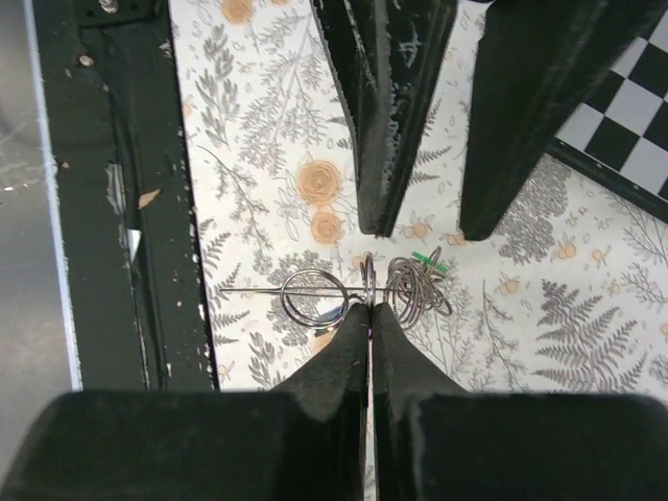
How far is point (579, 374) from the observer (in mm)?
375

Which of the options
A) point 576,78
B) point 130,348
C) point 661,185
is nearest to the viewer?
point 576,78

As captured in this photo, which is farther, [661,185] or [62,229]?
[62,229]

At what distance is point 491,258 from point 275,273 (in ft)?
0.628

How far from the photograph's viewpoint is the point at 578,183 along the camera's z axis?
1.238 feet

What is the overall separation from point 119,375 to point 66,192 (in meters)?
0.172

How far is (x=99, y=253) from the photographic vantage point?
424mm

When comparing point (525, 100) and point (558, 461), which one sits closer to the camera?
point (558, 461)

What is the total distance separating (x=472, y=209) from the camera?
13.0 cm

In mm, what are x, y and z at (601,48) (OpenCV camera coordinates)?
(59, -45, 94)

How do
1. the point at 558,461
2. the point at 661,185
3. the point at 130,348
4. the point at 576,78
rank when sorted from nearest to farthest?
the point at 558,461, the point at 576,78, the point at 661,185, the point at 130,348

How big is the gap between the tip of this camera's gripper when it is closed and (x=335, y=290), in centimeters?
25.4

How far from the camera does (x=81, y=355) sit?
1.395ft

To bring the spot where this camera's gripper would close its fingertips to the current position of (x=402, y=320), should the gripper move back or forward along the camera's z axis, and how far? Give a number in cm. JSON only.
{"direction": "forward", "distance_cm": 24.4}

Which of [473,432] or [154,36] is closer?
[473,432]

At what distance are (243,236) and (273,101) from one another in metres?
0.123

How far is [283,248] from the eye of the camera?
0.408 metres

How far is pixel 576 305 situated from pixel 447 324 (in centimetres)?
11.4

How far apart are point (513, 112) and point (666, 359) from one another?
37.6cm

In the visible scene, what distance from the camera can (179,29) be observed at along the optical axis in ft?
1.382

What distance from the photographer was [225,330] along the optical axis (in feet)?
1.354

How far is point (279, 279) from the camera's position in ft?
1.338

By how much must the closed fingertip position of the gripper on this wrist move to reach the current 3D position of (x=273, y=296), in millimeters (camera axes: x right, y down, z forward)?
(-65, 21, 260)

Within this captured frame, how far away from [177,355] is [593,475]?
0.426m

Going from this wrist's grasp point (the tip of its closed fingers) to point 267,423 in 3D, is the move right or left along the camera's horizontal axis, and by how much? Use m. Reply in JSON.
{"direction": "left", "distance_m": 0.017}

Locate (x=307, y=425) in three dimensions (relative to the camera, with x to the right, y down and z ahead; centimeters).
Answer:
(-0.2, 1.5, 4.0)

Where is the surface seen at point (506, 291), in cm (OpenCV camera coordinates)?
(15.2, 3.6, 38.4)
